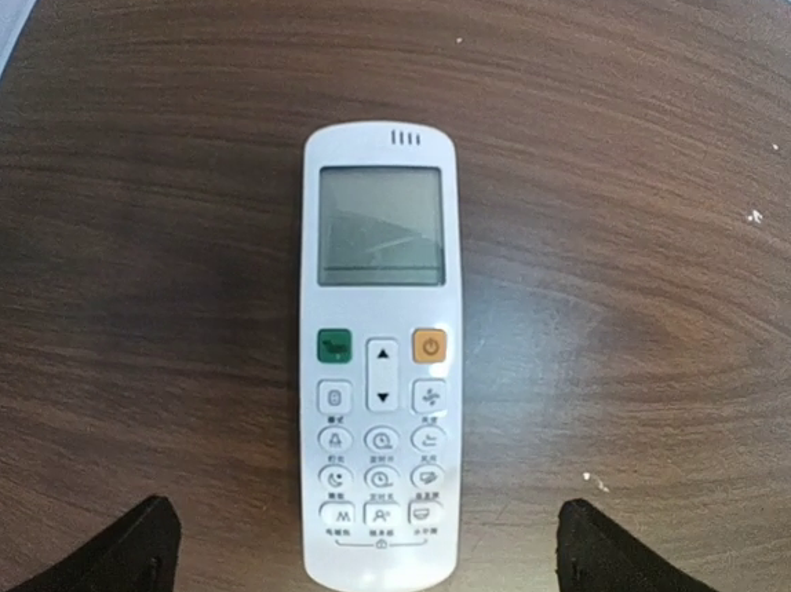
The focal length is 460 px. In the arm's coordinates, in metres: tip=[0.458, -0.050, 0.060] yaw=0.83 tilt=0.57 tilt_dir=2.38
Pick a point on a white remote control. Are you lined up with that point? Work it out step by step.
White remote control: pixel (382, 307)
Where the gripper would land: (365, 492)
Gap right in the picture ≈ 0.004 m
Gap up in the picture ≈ 0.053 m
Picture right, in the arm's axes = (cos(yaw), sin(yaw)) = (cos(0.83), sin(0.83)) = (0.675, 0.738)
Picture up, in the arm's axes = (-sin(yaw), cos(yaw)) = (-0.738, 0.675)
Move = gap right × picture right + gap up × picture up = 0.004 × (0.675, 0.738) + 0.053 × (-0.738, 0.675) = (-0.036, 0.039) m
Goal = tip + move = (0.458, -0.050) + (-0.036, 0.039) = (0.422, -0.011) m
Length of the move = √((-0.036)² + 0.039²) = 0.053 m
Lined up (within 0.02 m)? 0.053 ≥ 0.02, so no
